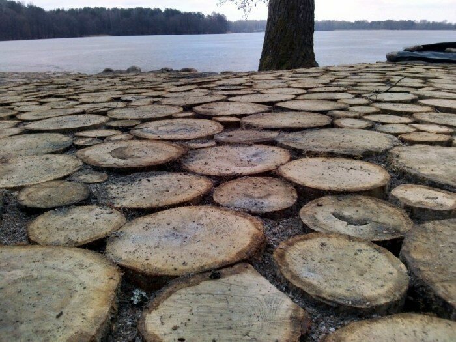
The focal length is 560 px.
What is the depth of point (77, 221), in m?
1.216
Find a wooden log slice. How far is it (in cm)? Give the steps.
Location: (186, 241)
Opposite edges: (105, 251), (263, 233)
Size in pixels = √((263 − 105)² + (251 − 233)²) = 159 px
Real size ≈ 32.0 cm
Distance = focal length × real size / size in pixels = 560 × 32.0 / 159 = 112.7 cm
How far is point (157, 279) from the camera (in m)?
1.039
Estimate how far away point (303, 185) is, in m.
1.362
